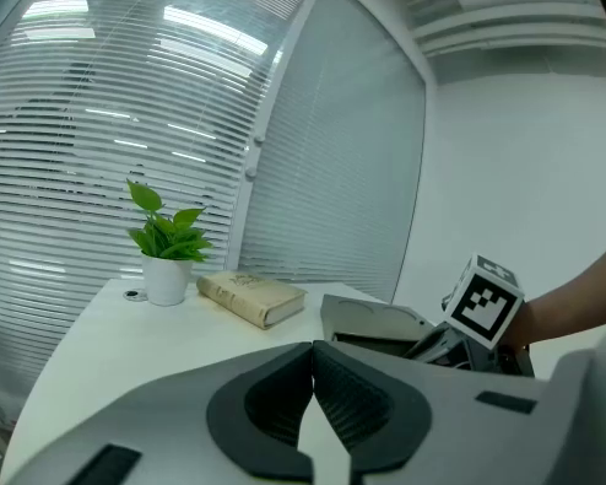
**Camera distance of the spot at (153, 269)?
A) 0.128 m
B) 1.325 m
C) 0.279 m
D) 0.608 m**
C

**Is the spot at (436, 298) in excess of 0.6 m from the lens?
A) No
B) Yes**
B

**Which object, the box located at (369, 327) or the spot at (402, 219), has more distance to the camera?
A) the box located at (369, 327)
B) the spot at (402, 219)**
B

